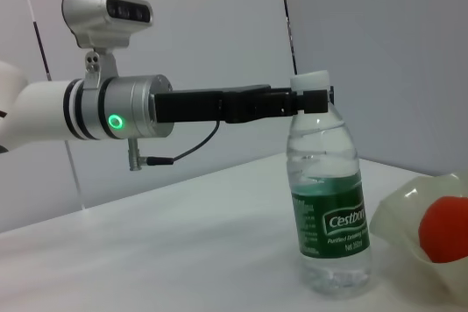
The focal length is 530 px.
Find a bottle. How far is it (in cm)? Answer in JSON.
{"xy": [323, 163], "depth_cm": 40.9}
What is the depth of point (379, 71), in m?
0.75
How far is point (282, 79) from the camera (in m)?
0.94
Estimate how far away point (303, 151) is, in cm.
41.6
